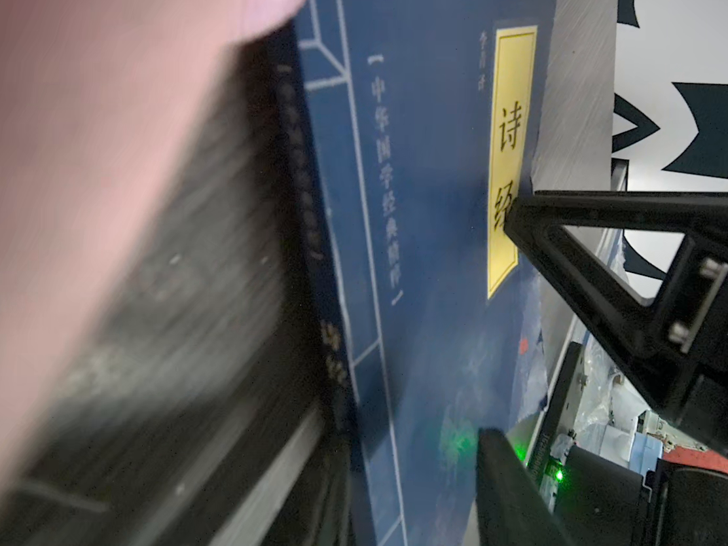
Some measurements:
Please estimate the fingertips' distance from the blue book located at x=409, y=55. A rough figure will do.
3 in.
